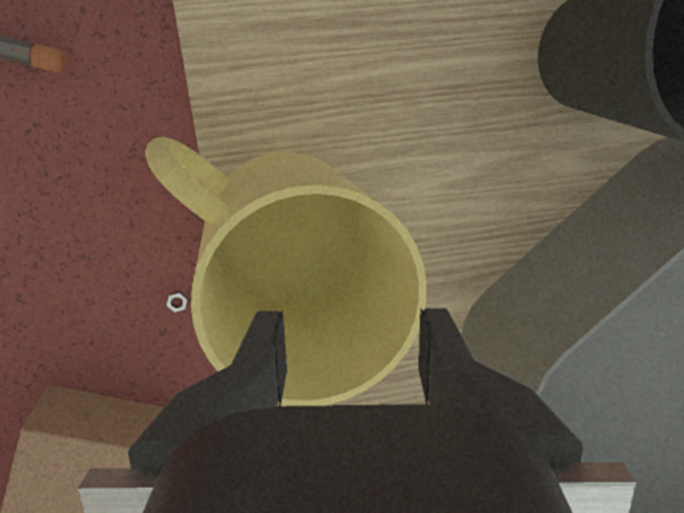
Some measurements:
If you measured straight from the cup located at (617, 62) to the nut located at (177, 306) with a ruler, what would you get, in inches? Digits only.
9.6
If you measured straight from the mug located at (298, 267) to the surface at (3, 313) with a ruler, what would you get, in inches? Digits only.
6.2
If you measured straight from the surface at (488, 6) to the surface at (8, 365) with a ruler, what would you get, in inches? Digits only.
12.6
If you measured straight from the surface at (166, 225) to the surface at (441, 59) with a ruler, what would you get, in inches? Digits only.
6.7
